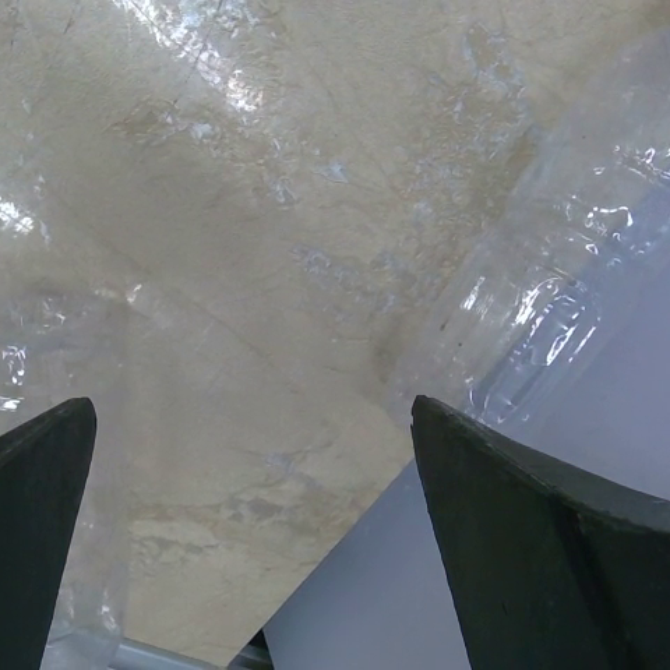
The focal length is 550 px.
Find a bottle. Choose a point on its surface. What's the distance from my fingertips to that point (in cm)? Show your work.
Where the fingertips would meet: at (251, 409), depth ≈ 14.9 cm
Bottle: at (598, 217), depth ≈ 19.5 cm
Forward = object depth − fingertip depth = 19.5 − 14.9 = 4.6 cm
Right of the fingertips ≈ 12.4 cm
Down from the fingertips ≈ -6.3 cm
Straight-line distance = √(forward² + right² + down²) = √(4.6² + 12.4² + (-6.3)²) = 14.6 cm
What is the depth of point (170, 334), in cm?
23.2
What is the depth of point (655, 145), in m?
0.188
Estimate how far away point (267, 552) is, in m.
0.293
